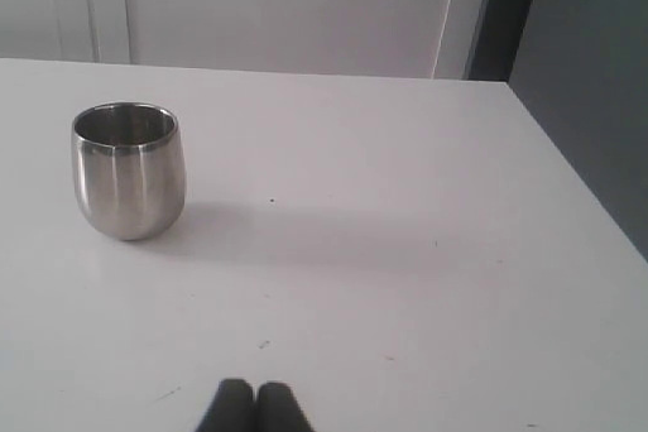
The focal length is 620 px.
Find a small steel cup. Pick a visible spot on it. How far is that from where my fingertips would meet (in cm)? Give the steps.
Where the fingertips would meet: at (252, 427), depth ≈ 12.0 cm
Small steel cup: at (128, 153), depth ≈ 38.5 cm
Forward = object depth - fingertip depth = 38.5 - 12.0 = 26.5 cm
Right of the fingertips ≈ -7.8 cm
Down from the fingertips ≈ -9.9 cm
Total distance = √(forward² + right² + down²) = √(26.5² + (-7.8)² + (-9.9)²) = 29.3 cm
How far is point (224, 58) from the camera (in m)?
1.12
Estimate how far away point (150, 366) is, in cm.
34.3
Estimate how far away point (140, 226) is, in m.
0.42
